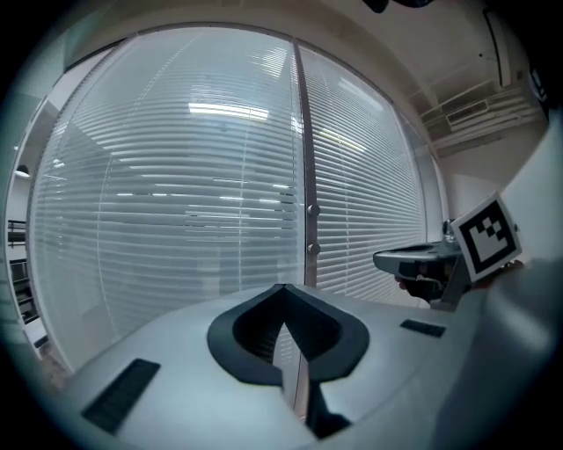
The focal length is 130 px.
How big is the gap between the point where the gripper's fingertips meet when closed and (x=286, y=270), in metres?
0.202

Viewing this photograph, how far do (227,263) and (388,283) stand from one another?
64.0cm

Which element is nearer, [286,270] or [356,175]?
[286,270]

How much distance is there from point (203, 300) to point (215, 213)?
189mm

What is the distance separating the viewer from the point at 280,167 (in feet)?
1.042

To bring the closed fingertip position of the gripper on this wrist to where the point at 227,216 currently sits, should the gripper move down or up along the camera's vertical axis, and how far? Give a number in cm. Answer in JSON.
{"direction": "up", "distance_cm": 6.9}

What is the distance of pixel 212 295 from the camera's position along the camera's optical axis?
24.3 centimetres

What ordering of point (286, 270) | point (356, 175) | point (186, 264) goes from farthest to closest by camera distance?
1. point (356, 175)
2. point (286, 270)
3. point (186, 264)

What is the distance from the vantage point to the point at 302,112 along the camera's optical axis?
35.4 centimetres

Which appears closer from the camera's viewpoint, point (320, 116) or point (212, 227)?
point (212, 227)

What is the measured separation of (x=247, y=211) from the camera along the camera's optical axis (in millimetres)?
283

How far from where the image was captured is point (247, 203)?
284 mm

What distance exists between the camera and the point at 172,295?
214 mm

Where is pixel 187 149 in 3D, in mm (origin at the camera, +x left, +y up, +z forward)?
(214, 169, 240)

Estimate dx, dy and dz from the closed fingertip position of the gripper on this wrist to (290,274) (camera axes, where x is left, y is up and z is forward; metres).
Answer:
(-0.012, -0.068, 0.197)

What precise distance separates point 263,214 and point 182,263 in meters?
0.201

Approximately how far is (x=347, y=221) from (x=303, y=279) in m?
0.222

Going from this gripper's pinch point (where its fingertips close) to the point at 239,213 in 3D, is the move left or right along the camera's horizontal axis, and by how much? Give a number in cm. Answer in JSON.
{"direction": "left", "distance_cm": 10.0}

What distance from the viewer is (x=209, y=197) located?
25.7 centimetres

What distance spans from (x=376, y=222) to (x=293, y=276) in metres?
0.374

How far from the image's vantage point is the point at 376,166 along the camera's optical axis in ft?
1.593

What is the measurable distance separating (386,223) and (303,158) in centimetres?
43.5

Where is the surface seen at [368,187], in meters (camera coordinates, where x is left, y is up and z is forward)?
(-0.322, 0.138, 0.440)

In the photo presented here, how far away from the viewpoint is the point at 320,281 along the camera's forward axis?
337 millimetres

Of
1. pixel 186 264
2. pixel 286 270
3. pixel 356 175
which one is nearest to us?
pixel 186 264

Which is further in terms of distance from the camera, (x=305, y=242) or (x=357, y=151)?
(x=357, y=151)

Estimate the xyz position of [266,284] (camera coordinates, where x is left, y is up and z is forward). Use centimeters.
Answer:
(3.5, -13.6, 28.4)
